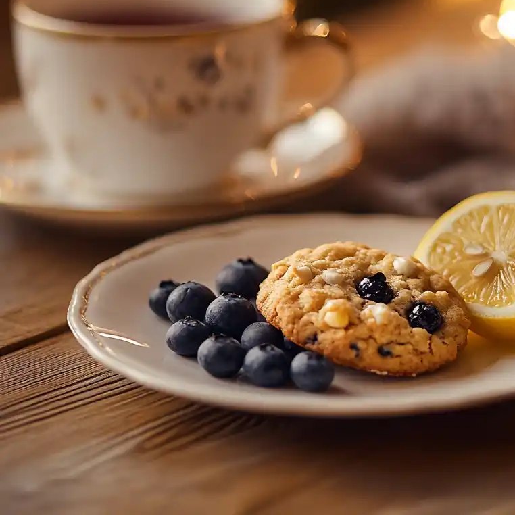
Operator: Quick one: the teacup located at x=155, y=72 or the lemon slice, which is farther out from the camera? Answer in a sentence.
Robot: The teacup is further away.
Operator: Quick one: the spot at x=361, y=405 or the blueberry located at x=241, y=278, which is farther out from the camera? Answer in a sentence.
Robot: The blueberry located at x=241, y=278 is further away.
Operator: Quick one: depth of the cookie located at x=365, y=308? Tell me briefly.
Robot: Maybe 0.457 m.
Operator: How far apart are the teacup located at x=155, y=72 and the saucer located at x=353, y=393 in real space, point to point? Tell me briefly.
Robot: Straight line: 0.195 m.
